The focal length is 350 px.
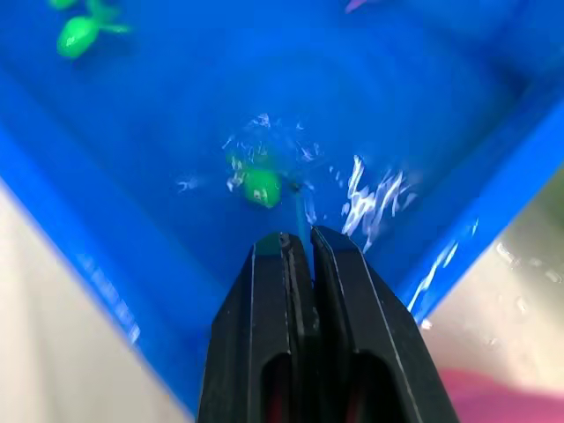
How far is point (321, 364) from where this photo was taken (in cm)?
6.3

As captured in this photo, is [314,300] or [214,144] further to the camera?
[214,144]

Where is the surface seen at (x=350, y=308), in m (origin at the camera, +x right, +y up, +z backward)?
(0.012, -0.018, -0.061)

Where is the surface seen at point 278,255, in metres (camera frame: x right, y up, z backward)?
(-0.001, -0.010, -0.073)

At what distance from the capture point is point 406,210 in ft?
0.443

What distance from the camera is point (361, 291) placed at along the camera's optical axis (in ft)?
0.210

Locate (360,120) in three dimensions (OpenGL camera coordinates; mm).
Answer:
(34, 39, -151)

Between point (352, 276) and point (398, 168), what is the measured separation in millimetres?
89

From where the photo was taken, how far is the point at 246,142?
151 mm

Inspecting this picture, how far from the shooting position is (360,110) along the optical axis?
0.499 ft

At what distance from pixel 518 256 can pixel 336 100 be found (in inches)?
4.03

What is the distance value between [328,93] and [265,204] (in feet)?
0.195

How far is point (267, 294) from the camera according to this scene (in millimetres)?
63

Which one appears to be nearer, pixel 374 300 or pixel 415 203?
pixel 374 300

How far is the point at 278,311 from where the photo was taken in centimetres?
5.9

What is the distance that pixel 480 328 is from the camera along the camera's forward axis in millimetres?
147

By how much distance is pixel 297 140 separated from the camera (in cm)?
15.0

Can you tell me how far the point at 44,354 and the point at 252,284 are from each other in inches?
6.63

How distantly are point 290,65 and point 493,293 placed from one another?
0.135 metres

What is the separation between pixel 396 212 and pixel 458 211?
40 mm

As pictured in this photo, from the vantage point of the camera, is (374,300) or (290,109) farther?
(290,109)
